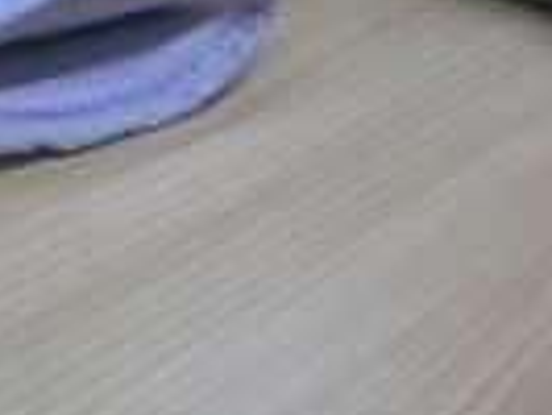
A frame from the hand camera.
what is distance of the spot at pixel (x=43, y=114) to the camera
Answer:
22.8 cm
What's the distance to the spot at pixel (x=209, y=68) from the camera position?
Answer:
25.6 cm
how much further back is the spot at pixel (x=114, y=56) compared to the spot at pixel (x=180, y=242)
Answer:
3.7 cm
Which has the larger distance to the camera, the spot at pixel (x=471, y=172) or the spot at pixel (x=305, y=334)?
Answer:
The spot at pixel (x=471, y=172)
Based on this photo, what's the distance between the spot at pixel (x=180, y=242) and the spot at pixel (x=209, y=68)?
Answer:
6.7 cm
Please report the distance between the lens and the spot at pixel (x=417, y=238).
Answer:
21.7 cm
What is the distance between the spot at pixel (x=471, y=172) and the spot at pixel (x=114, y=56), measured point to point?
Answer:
10.0 cm
